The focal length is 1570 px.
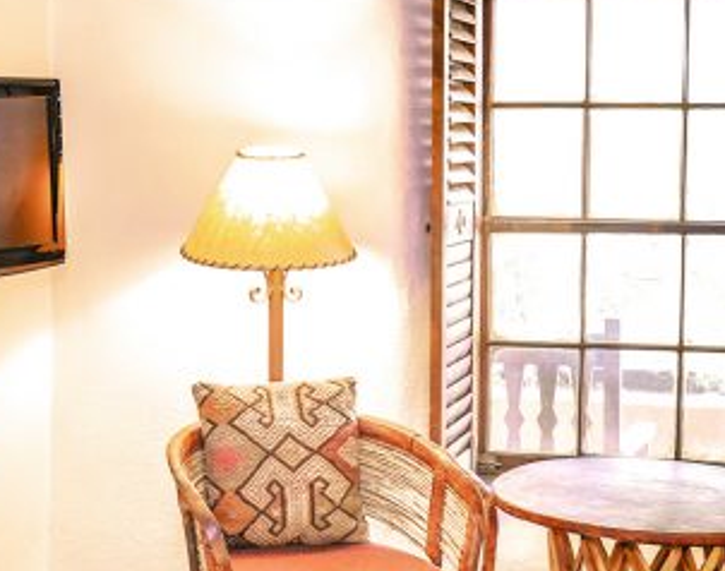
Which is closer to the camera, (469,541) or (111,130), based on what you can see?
(469,541)

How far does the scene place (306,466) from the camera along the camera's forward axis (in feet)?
12.6

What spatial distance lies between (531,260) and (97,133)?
1292mm

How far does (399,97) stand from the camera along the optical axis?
14.1 ft

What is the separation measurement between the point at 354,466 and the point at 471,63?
45.3 inches

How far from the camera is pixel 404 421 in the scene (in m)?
4.40

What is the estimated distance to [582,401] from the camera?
4429mm

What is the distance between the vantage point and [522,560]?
14.2 ft

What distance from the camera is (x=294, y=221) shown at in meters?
3.93

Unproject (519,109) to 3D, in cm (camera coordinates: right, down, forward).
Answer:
(44, -49, 440)

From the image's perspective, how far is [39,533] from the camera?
4.56 m

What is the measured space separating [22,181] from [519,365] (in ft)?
4.89

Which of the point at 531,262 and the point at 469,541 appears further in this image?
the point at 531,262

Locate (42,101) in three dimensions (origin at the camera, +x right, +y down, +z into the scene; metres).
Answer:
(-0.82, -0.47, 3.99)

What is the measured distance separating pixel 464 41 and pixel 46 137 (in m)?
1.13

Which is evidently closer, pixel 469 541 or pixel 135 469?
pixel 469 541

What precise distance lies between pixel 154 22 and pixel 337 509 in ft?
4.95

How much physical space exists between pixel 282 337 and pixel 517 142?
871mm

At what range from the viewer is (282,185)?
395cm

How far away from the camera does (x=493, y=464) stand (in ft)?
14.5

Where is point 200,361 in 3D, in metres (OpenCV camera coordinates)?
(-0.47, 0.22, 4.50)
